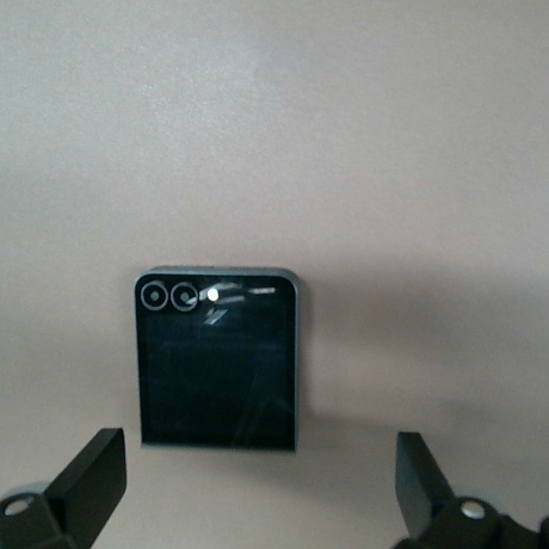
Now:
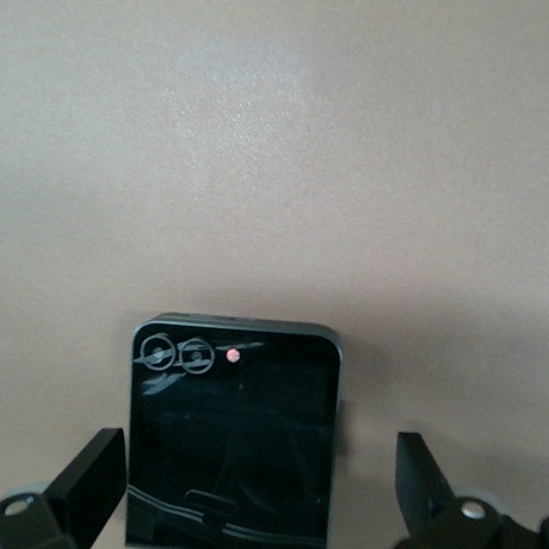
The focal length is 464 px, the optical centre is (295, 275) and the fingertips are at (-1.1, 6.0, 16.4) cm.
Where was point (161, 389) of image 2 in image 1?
[159, 325]
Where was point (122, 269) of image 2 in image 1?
[121, 233]
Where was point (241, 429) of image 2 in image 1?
[224, 351]
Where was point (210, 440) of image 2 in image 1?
[200, 361]
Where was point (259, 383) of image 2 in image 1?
[234, 317]
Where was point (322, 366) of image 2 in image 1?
[283, 302]
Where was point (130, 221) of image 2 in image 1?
[125, 194]
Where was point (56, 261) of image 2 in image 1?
[67, 231]
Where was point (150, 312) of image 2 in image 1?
[147, 265]
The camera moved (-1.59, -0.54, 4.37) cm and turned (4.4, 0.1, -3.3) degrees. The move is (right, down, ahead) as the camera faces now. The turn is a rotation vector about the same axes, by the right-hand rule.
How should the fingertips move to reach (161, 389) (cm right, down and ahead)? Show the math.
Same point in image 1: (159, 325)
Lens distortion: small
Without the rotation = (159, 325) rotated by (-4.4, -0.1, 3.3) degrees = (153, 353)
Disparity in y = 353 − 389 = -36 px
Pixels from centre = 353 − 275 = 78 px
Depth = (focal length × move down − pixels from centre × move ahead) ÷ disparity = (464 × (-0.54) − 78 × 4.37) ÷ (-36) = (-250.56 − 340.86) ÷ (-36) = -591.42 ÷ (-36) = 16.4 cm
Right of the camera = (x − centre x) × depth ÷ focal length = (161 − 295) × 16.4 ÷ 464 = -4.7 cm
Down from the camera = (y − centre y) × depth ÷ focal length = (389 − 275) × 16.4 ÷ 464 = 4.0 cm
Offset = (right, down, depth) − fingertips = (-4.7, 4.0, 16.4) − (-1.1, 6.0, 16.4) = (-3.6, -2.0, 0.0) cm
Between the fingers? no
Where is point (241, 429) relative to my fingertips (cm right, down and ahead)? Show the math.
Same point in image 1: (224, 351)
Lens distortion: small
Without the rotation = (224, 351) rotated by (-4.4, -0.1, 3.3) degrees = (217, 384)
Disparity in y = 384 − 429 = -45 px
Pixels from centre = 384 − 275 = 109 px
Depth = (focal length × move down − pixels from centre × move ahead) ÷ disparity = (464 × (-0.54) − 109 × 4.37) ÷ (-45) = (-250.56 − 476.33) ÷ (-45) = -726.89 ÷ (-45) = 16.2 cm
Right of the camera = (x − centre x) × depth ÷ focal length = (241 − 295) × 16.2 ÷ 464 = -1.9 cm
Down from the camera = (y − centre y) × depth ÷ focal length = (429 − 275) × 16.2 ÷ 464 = 5.4 cm
Offset = (right, down, depth) − fingertips = (-1.9, 5.4, 16.2) − (-1.1, 6.0, 16.4) = (-0.8, -0.6, -0.2) cm
Between the fingers? yes
